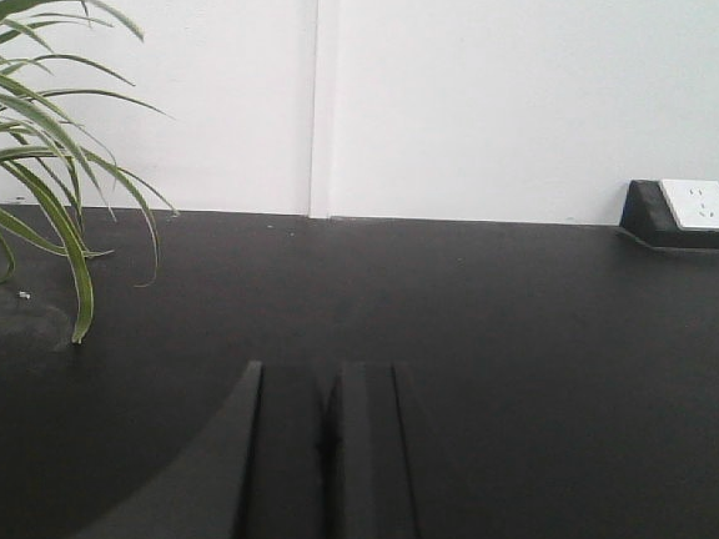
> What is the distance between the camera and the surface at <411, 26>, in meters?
Approx. 0.780 m.
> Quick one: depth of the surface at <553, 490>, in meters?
Approx. 0.372 m.
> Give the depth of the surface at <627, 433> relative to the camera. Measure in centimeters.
Approx. 43.2 cm.
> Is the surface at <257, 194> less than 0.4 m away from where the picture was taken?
No.
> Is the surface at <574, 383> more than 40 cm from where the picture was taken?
Yes.
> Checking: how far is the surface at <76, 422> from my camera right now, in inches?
Approx. 15.5 in.
